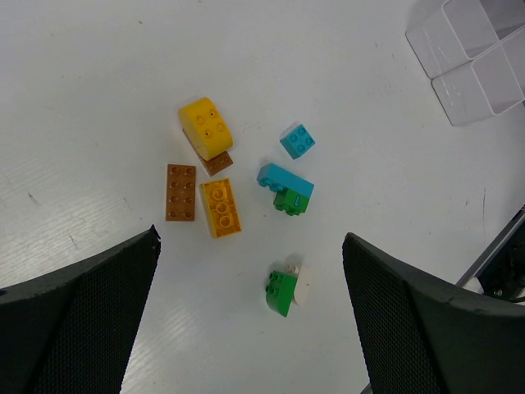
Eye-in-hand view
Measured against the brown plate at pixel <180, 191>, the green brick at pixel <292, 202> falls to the right in the image.
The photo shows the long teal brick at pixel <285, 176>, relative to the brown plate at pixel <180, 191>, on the right.
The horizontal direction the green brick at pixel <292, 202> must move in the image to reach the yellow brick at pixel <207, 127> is left.
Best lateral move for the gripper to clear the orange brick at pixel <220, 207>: right.
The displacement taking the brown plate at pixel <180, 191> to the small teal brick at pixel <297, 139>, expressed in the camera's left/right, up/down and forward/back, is 13.6 cm right, 6.6 cm up and 4.7 cm forward.
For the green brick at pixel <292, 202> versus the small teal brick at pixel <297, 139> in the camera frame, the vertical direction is down.
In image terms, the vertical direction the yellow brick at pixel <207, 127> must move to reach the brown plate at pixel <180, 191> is down.
